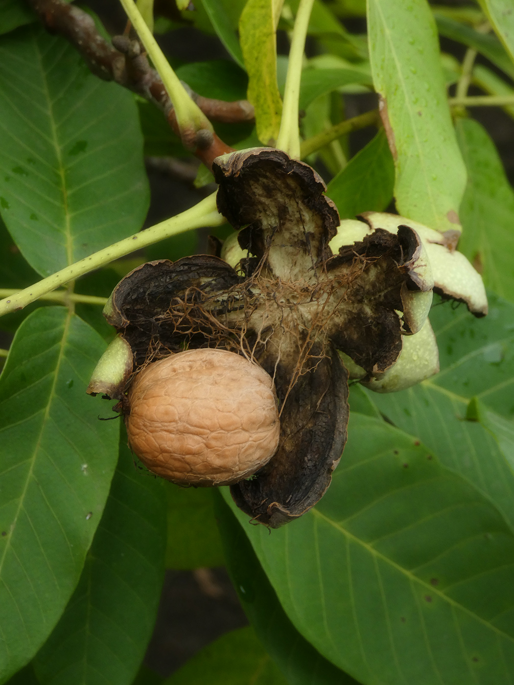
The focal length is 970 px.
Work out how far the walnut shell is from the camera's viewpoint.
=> Roughly 9.4 in
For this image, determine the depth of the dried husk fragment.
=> Roughly 10.8 in
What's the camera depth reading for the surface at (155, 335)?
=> Roughly 10.5 in
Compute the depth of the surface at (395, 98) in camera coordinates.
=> Roughly 11.3 in
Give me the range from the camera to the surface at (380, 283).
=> Roughly 10.3 in
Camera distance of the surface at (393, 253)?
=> Roughly 10.1 in
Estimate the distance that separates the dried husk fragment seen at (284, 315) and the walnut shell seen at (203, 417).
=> Roughly 1.9 in
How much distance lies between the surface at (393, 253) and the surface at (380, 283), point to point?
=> Roughly 0.4 in
